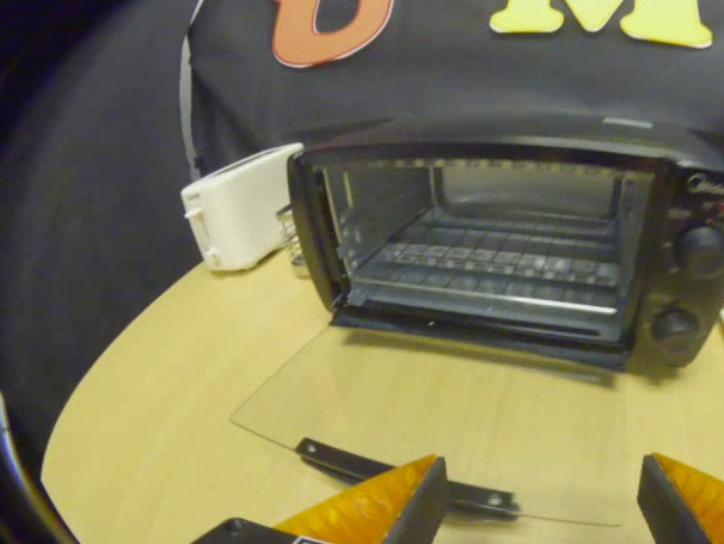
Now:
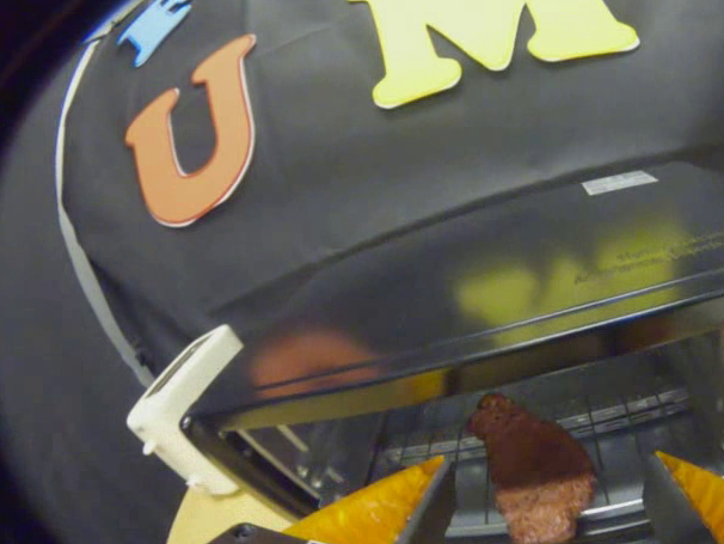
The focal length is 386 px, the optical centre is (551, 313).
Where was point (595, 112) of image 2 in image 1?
[649, 83]
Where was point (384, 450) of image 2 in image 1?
[388, 243]
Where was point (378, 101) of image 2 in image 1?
[492, 24]
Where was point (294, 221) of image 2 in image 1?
[390, 89]
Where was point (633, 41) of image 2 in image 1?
[706, 42]
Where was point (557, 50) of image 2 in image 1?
[641, 30]
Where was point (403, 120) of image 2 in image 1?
[504, 43]
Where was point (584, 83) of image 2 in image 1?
[652, 60]
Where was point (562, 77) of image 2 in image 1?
[636, 50]
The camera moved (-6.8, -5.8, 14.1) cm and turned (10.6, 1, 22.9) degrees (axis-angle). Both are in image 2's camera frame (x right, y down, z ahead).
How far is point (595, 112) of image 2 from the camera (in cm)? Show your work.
Same point in image 1: (649, 83)
Lens distortion: too large to triangulate
Depth by eye ≈ 43.3 cm
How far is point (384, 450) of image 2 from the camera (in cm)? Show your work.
Same point in image 1: (388, 243)
Lens distortion: too large to triangulate
Depth by eye ≈ 25.6 cm
